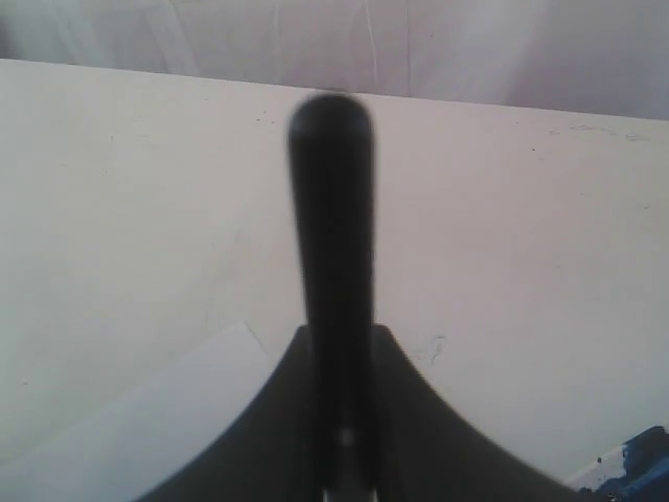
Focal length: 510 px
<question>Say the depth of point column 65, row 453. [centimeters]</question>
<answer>35.4</answer>
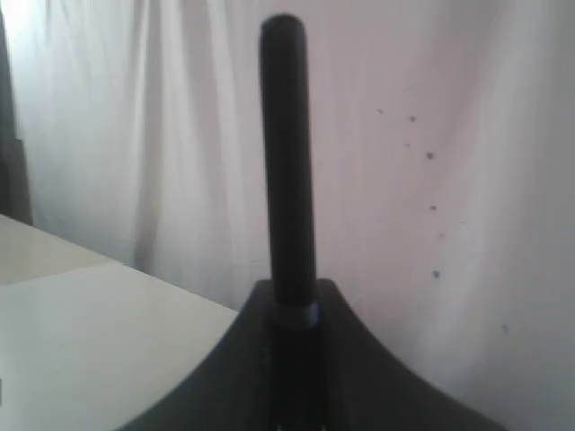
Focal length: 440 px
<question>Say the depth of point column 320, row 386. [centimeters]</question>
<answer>10.0</answer>
